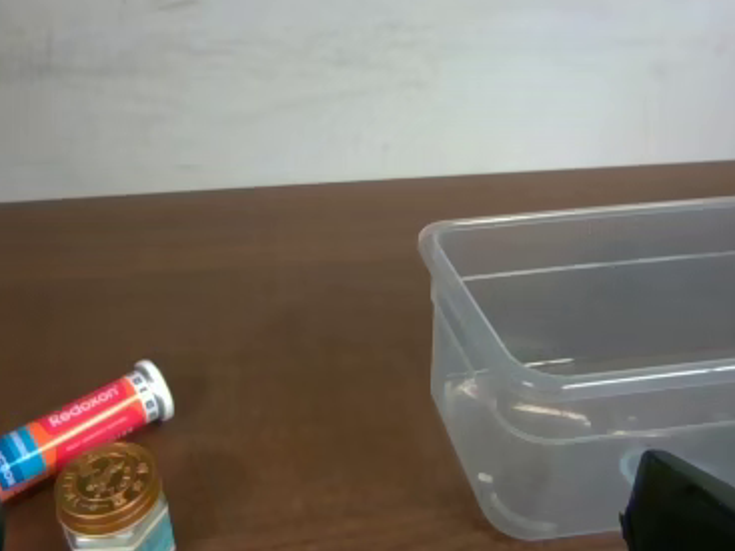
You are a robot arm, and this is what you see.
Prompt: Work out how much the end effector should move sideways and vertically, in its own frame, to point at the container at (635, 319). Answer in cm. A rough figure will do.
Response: Right by 18cm; down by 12cm.

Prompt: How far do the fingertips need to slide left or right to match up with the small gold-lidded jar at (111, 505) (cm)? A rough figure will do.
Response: Left by 8cm.

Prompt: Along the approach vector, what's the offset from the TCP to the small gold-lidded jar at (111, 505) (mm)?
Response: Approx. 107mm.

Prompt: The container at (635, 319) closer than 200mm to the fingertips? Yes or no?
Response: No.

